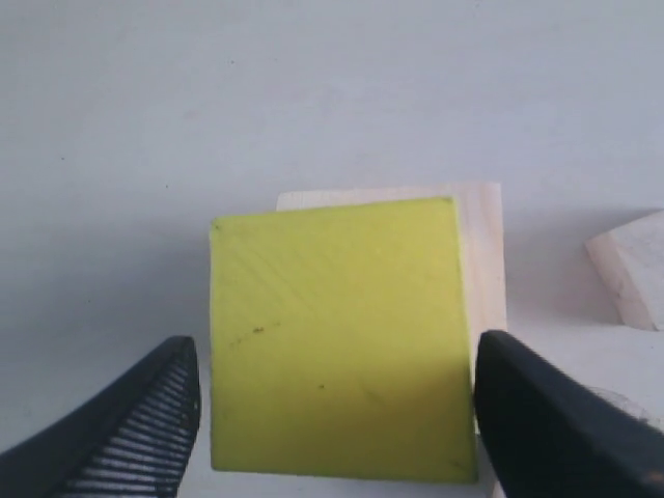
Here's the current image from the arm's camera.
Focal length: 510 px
What is the forward (approach-axis) distance from the jaw tips to the small pale wooden cube at pixel (x=628, y=253) (centimeters)?
7.4 cm
Looking at the image, is the small pale wooden cube at pixel (x=628, y=253) situated on the gripper's left or right?
right
